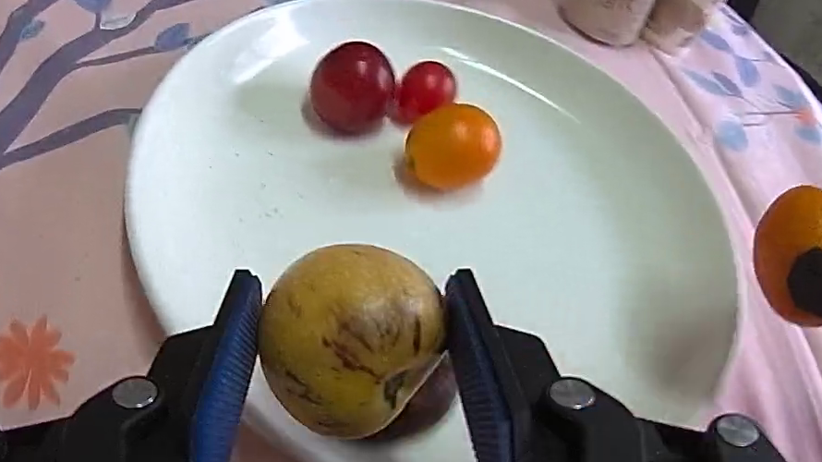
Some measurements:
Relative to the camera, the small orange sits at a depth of 9 inches.
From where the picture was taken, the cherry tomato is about 10 inches away.
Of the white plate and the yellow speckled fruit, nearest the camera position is the yellow speckled fruit.
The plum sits 9 inches from the camera.
